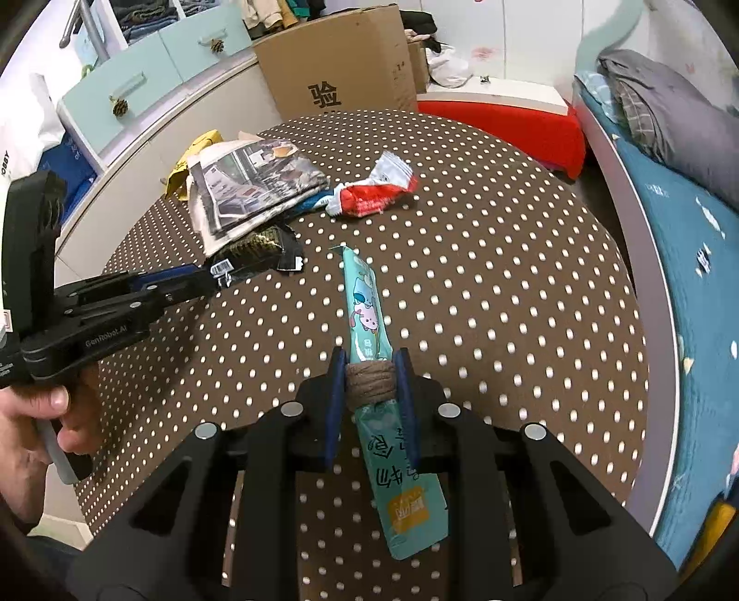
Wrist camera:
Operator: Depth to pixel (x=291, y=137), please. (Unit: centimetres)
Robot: The photo places pixel (x=291, y=137) at a depth of 30 centimetres.
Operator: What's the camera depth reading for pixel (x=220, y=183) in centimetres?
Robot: The depth of pixel (x=220, y=183) is 21 centimetres.
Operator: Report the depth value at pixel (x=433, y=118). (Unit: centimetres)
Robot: Pixel (x=433, y=118) is at a depth of 26 centimetres.
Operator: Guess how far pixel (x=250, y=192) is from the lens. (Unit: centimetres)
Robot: Looking through the camera, pixel (x=250, y=192) is about 20 centimetres away.
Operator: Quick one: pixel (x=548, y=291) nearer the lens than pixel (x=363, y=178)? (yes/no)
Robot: Yes
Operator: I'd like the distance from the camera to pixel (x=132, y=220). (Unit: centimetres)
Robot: In this image, the depth of pixel (x=132, y=220) is roughly 54 centimetres.
